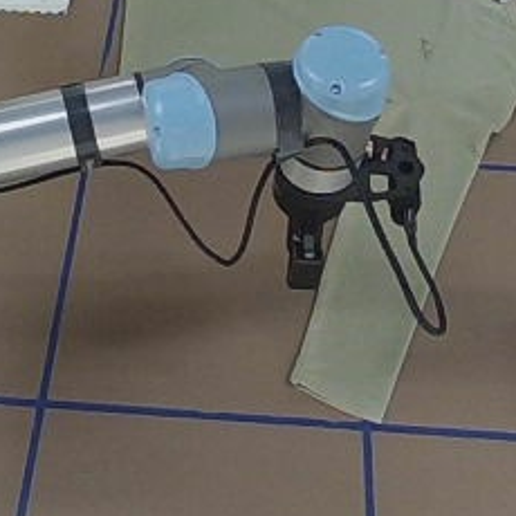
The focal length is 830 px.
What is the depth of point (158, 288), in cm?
111.1
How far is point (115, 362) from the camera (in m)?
1.051
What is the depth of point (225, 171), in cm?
122.5
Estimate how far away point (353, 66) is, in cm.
63.5
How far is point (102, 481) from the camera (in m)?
0.968
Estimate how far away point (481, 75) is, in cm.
132.3
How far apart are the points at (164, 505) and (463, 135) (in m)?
0.686
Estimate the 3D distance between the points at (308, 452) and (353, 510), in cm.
8.1
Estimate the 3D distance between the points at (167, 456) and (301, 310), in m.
0.257
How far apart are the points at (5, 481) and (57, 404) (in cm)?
10.4
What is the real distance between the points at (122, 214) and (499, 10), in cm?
73.8
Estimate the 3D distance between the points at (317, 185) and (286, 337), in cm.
39.4
